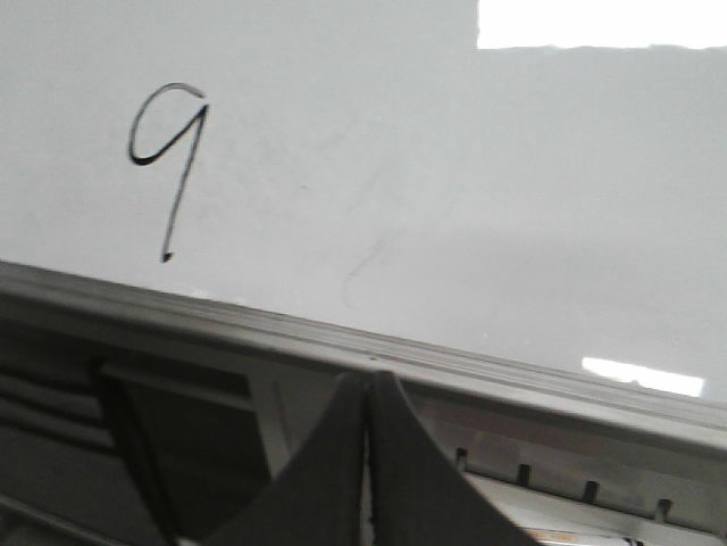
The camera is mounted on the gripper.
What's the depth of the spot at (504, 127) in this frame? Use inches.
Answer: 10.5 inches
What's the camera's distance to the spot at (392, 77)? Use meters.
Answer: 0.288 meters
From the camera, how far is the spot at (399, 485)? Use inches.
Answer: 2.9 inches
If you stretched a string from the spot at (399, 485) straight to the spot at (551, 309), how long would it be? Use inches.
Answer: 7.7 inches
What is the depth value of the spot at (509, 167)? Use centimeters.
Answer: 26.4 centimeters
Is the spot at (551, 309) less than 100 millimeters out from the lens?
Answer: no
